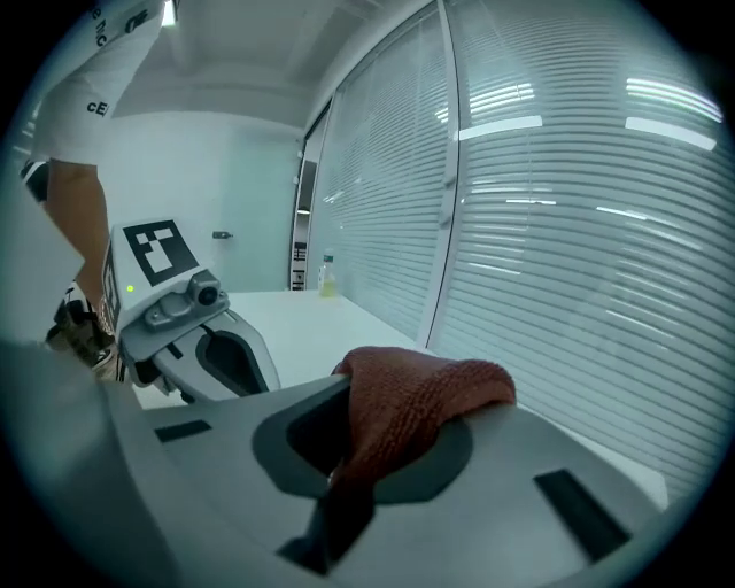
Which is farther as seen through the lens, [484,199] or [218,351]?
[484,199]

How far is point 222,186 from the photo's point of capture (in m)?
1.334

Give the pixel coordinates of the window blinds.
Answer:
(574,230)

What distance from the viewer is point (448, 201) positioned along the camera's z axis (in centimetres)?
36.1

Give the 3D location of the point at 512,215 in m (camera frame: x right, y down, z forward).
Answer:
(0.287, -0.151, 0.270)

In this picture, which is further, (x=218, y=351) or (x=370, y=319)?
(x=370, y=319)

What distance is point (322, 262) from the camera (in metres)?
1.017

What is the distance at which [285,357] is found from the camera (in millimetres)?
310

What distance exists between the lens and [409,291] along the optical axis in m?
0.502

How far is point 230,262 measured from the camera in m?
1.593

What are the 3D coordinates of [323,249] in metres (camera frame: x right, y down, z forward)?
(-0.270, -0.248, 1.003)

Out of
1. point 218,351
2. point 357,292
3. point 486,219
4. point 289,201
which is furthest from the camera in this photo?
point 289,201

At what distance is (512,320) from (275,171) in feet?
7.686

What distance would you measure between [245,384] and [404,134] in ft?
2.445

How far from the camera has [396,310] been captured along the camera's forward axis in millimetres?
548

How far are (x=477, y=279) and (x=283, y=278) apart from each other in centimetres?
207.1

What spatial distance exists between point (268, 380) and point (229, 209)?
2.143 metres

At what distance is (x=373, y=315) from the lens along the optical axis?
2.101 feet
